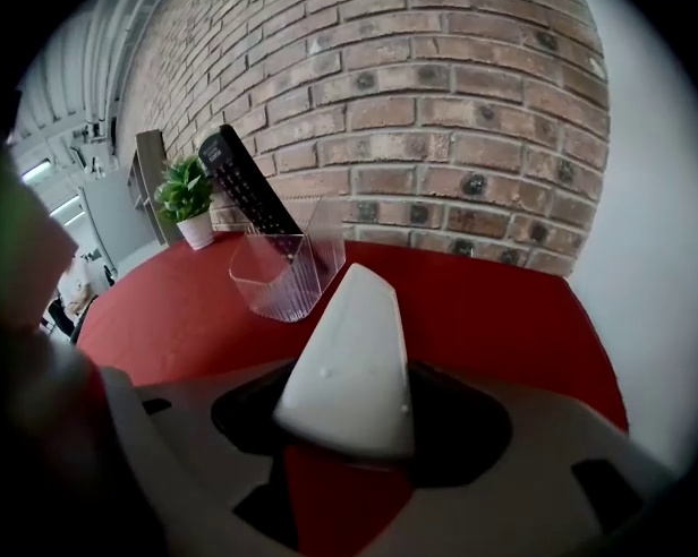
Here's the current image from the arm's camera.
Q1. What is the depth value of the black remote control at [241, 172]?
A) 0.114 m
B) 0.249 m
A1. A

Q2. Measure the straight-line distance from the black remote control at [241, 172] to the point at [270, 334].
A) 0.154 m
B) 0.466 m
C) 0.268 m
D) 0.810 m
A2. A

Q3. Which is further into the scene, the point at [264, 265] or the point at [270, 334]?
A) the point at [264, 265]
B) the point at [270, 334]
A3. A

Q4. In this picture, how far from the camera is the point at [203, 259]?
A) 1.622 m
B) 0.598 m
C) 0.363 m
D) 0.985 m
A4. C

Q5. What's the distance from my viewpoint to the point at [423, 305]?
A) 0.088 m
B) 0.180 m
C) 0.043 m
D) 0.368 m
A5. B

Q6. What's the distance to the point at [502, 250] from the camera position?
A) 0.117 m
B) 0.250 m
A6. B

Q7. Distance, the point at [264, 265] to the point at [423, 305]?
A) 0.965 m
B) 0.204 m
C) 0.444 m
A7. B

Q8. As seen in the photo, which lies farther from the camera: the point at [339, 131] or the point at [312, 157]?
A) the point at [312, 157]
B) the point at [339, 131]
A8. A

